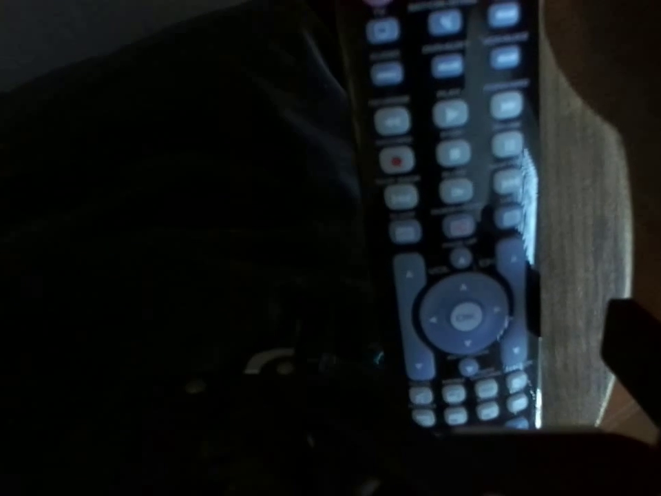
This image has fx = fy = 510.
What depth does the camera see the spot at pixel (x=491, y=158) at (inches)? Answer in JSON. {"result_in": 5.0}
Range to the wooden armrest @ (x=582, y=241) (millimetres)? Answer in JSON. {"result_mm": 166}
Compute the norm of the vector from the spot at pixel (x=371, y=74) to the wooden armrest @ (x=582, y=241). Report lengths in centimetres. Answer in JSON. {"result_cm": 9.7}
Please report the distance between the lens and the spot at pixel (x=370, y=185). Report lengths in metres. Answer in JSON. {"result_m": 0.132}
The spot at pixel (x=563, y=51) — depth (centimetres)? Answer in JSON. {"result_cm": 77.2}
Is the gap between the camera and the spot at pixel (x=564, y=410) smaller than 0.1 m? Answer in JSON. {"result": false}
